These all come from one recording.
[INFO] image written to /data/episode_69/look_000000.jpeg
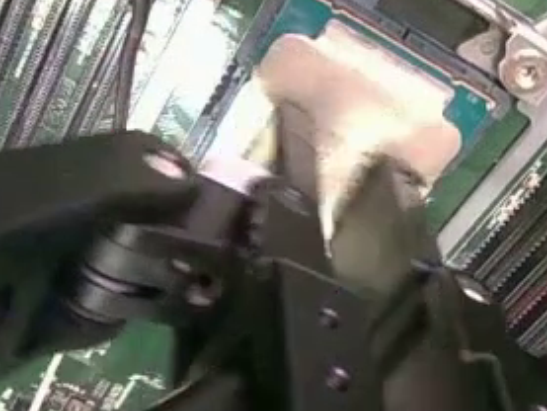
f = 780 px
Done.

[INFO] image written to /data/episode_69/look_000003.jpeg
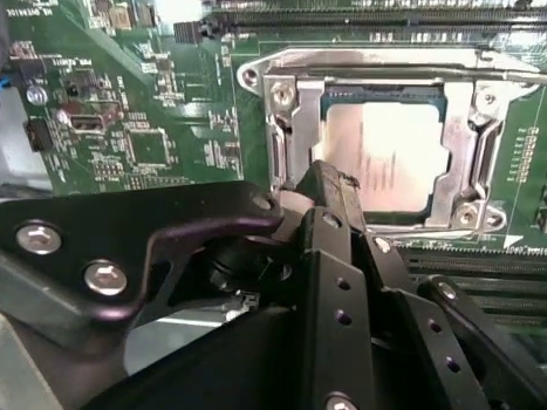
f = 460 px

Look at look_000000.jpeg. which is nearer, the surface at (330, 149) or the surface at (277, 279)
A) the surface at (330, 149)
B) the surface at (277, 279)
B
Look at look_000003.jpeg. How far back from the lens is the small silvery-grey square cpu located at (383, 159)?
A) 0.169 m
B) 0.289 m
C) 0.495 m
A
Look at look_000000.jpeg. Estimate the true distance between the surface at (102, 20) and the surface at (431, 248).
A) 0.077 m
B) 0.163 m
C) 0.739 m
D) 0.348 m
A
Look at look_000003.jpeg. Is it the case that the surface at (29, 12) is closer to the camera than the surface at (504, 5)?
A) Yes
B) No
B
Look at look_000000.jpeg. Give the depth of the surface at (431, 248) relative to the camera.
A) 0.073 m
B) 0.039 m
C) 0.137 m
C
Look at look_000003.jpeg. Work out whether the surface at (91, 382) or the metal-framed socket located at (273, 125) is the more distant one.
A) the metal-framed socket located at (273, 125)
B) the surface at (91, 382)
A
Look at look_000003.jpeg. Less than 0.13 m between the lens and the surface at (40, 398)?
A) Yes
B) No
A
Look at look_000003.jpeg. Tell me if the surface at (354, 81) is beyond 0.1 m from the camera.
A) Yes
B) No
A
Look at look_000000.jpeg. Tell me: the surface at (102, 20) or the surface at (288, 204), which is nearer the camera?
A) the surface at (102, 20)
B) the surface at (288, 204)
B
